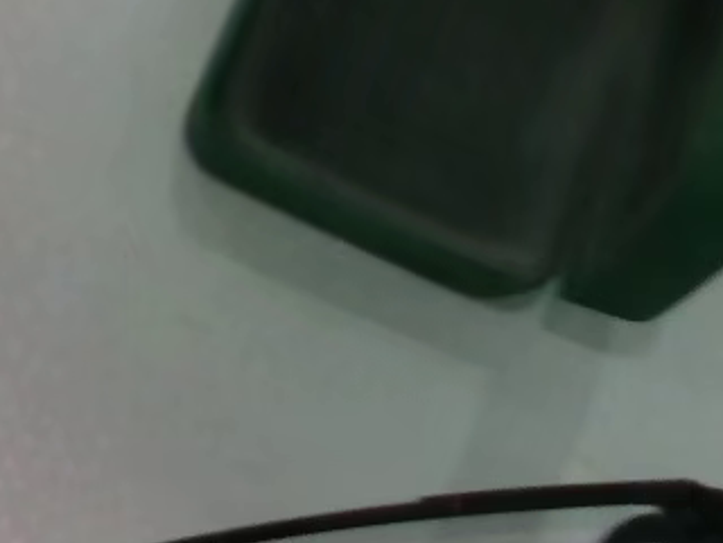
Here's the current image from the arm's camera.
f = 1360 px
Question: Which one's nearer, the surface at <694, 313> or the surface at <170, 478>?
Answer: The surface at <170, 478>

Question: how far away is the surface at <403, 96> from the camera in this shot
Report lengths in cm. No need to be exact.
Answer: 21 centimeters

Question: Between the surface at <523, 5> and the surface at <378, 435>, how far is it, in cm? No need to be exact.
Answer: 7 centimeters

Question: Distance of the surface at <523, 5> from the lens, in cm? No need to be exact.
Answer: 22 centimeters

